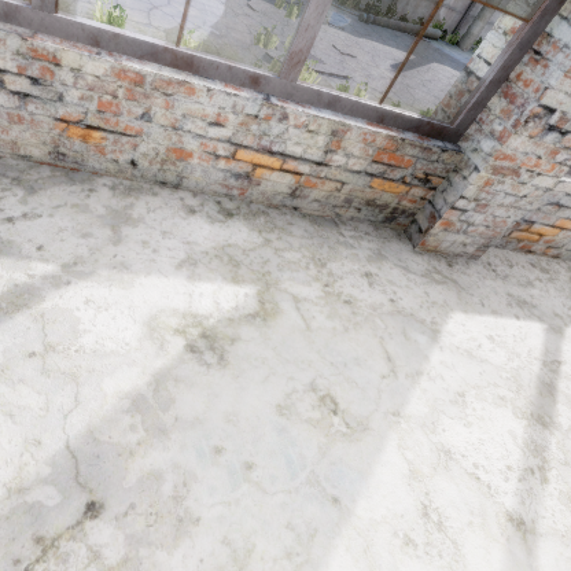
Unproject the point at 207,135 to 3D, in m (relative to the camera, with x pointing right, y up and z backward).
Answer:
(-0.46, 0.88, -2.45)

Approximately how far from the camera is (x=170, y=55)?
2166mm

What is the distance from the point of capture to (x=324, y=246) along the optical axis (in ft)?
9.60

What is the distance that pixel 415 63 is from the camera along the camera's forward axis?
12730 mm

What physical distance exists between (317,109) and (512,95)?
1.15 m

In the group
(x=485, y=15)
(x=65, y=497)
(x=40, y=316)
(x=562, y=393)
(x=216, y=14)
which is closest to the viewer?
(x=65, y=497)

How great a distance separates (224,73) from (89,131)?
0.81 metres

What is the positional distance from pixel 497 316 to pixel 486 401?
813 mm

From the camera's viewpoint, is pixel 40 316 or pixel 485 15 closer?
pixel 40 316

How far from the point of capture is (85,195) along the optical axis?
2321mm

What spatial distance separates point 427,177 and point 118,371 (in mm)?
2378

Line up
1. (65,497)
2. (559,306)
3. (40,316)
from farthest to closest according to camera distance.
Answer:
(559,306) → (40,316) → (65,497)

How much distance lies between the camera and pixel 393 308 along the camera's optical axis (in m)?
2.79

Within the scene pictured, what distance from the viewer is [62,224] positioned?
6.96ft

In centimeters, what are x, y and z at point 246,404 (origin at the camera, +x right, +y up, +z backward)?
(-18, -50, -193)

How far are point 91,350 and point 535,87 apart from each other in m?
2.73

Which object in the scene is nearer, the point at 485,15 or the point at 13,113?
the point at 13,113

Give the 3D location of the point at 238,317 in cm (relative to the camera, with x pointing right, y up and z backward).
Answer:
(-25, -16, -222)

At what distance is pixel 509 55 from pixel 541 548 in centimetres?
251

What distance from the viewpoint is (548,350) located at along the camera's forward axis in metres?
3.15

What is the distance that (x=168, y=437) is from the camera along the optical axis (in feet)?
5.53

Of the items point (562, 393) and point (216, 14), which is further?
point (216, 14)

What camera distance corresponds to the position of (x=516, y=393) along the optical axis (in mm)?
2732
